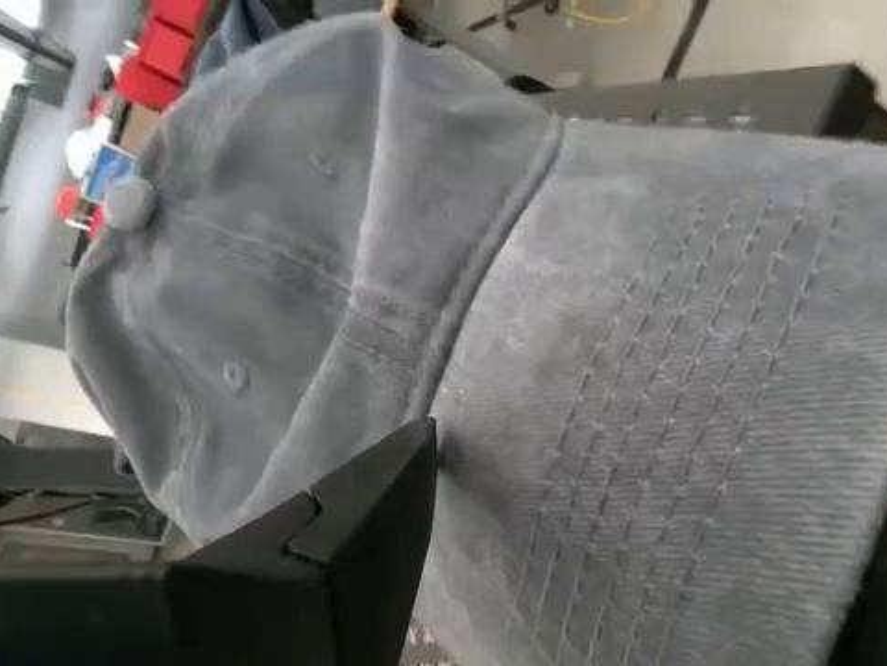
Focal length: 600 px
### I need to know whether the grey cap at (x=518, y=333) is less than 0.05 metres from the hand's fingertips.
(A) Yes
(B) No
(A)

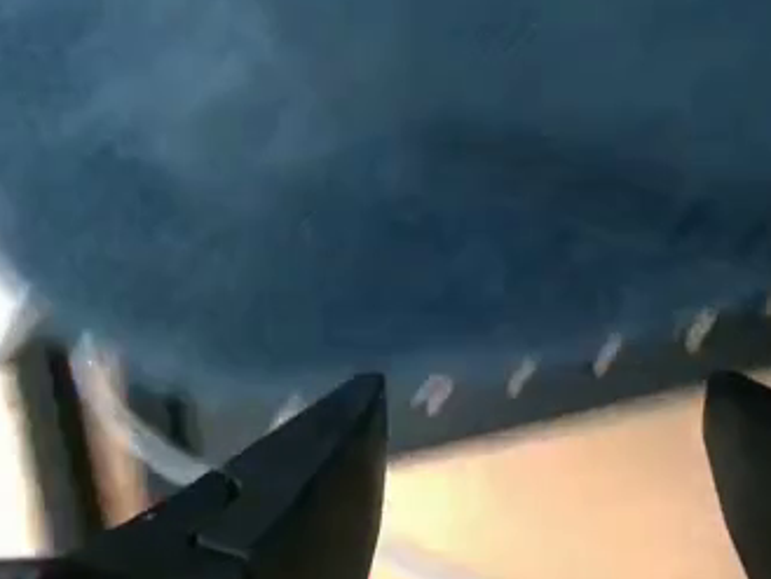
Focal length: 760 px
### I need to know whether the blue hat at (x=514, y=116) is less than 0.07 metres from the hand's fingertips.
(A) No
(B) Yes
(B)

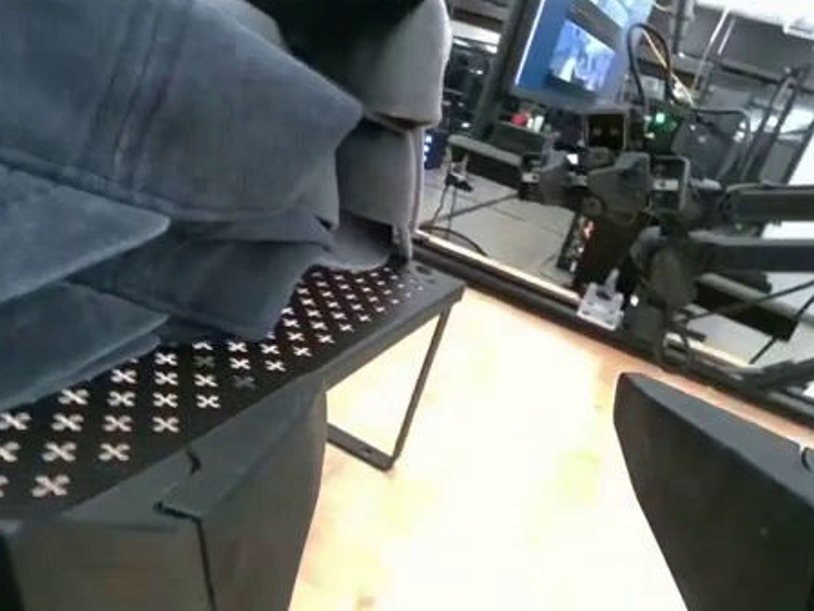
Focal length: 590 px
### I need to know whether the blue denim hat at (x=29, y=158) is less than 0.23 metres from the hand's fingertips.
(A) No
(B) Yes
(B)

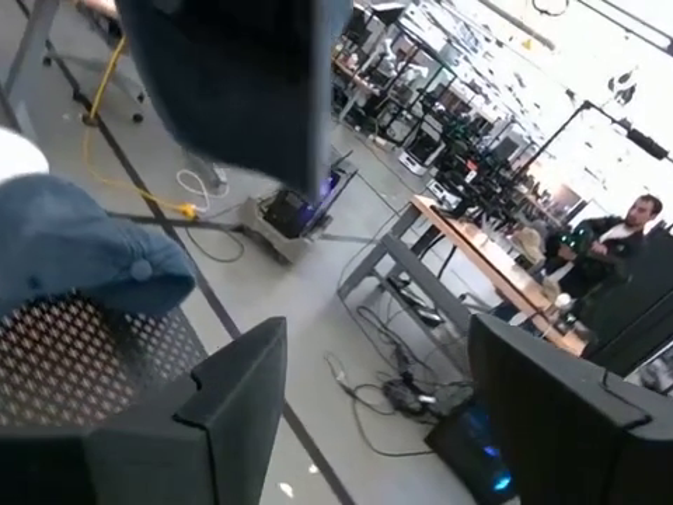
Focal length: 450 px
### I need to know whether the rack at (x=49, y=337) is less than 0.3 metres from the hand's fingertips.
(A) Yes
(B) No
(B)

